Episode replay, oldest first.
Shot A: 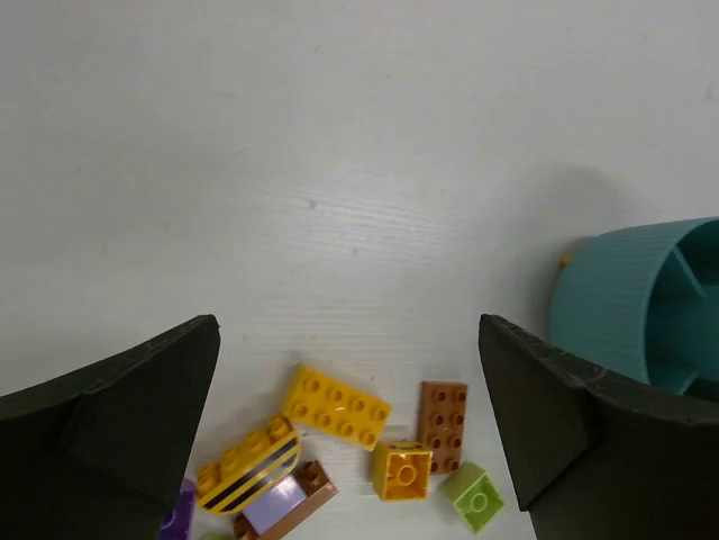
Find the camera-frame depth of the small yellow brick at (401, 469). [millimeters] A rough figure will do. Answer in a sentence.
The small yellow brick at (401, 469) lies at roughly 283 millimetres from the camera.
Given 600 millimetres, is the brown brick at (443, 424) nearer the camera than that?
Yep.
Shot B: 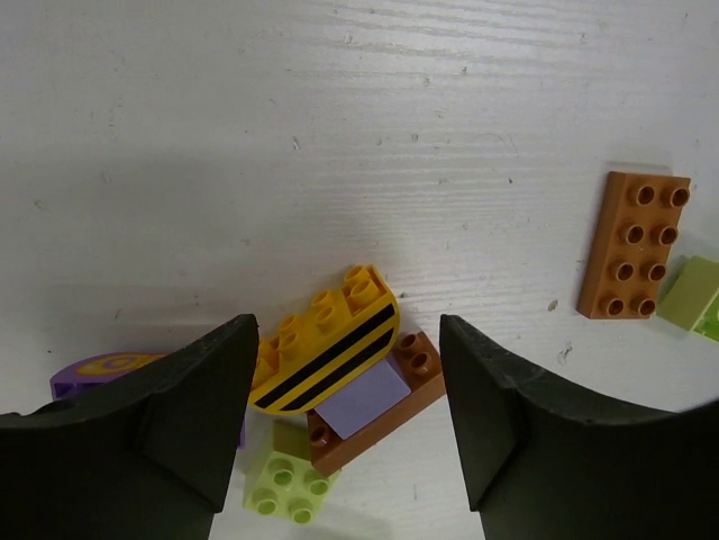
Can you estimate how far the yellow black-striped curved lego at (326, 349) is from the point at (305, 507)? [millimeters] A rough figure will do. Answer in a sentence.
The estimated distance from the yellow black-striped curved lego at (326, 349) to the point at (305, 507) is 79 millimetres.
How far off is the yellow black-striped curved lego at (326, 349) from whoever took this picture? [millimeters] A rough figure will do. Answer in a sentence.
The yellow black-striped curved lego at (326, 349) lies at roughly 150 millimetres from the camera.
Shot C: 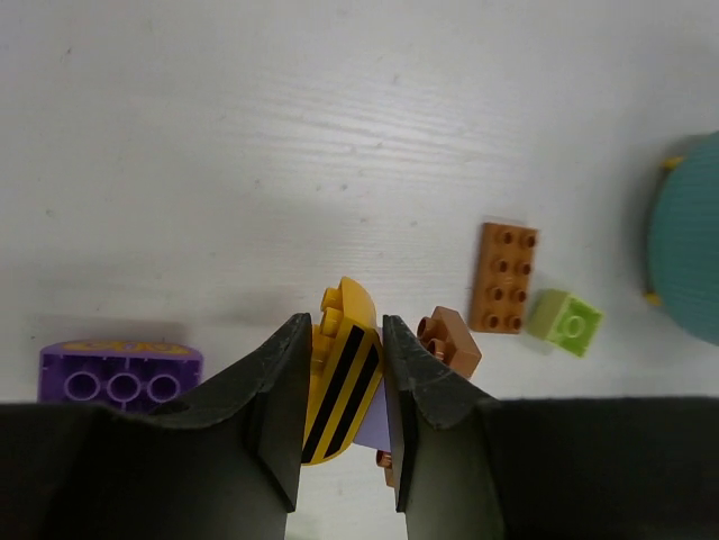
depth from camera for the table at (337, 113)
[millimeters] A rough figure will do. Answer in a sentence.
The range from the camera to the table at (337, 113) is 220 millimetres.
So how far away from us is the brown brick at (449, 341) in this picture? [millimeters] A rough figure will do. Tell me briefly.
The depth of the brown brick at (449, 341) is 153 millimetres.
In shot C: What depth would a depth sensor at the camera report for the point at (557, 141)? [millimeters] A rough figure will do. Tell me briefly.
The point at (557, 141) is at a depth of 261 millimetres.
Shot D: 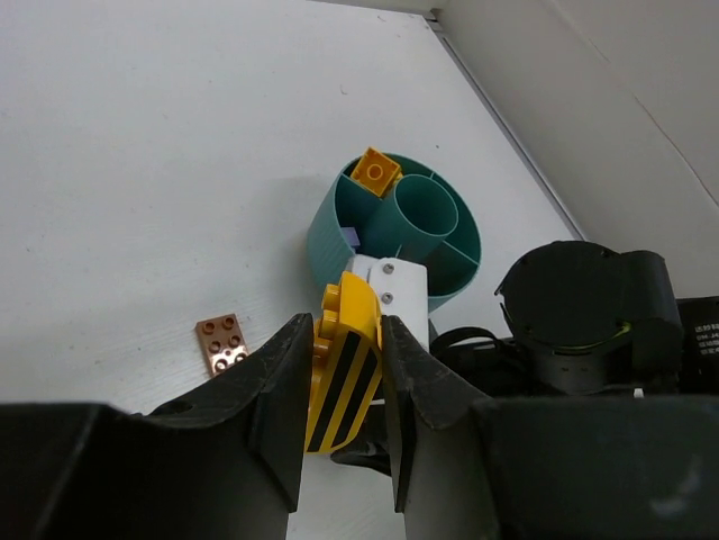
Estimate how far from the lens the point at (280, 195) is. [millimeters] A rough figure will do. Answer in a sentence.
The camera is separated from the point at (280, 195) by 453 millimetres.
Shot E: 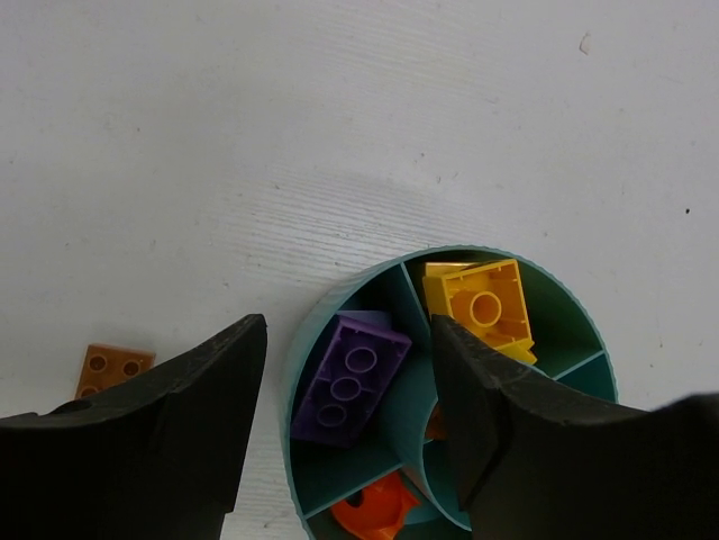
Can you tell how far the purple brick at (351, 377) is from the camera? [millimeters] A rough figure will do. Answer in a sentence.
The purple brick at (351, 377) appears at a camera distance of 179 millimetres.
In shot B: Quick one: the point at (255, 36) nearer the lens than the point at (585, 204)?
Yep.
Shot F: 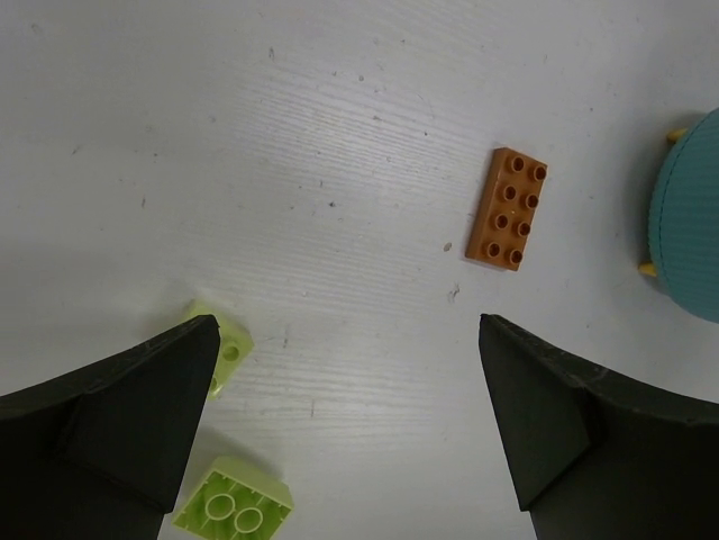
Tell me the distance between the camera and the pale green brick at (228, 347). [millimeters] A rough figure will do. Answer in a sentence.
The distance between the lens and the pale green brick at (228, 347) is 192 millimetres.
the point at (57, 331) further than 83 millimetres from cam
Yep.
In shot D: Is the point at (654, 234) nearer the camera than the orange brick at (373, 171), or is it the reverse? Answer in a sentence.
The nearer to the camera, of the point at (654, 234) and the orange brick at (373, 171), is the orange brick at (373, 171).
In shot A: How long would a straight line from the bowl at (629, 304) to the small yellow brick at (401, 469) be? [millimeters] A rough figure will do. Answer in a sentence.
The bowl at (629, 304) and the small yellow brick at (401, 469) are 176 millimetres apart.
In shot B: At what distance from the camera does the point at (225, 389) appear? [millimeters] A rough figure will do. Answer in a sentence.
The point at (225, 389) has a depth from the camera of 117 millimetres.
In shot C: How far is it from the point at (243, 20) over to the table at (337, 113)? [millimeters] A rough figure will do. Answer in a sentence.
The point at (243, 20) and the table at (337, 113) sit about 59 millimetres from each other.
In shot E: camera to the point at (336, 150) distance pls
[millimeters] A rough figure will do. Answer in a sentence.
The point at (336, 150) appears at a camera distance of 268 millimetres.
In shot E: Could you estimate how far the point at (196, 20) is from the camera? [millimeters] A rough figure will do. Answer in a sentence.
The camera is separated from the point at (196, 20) by 252 millimetres.
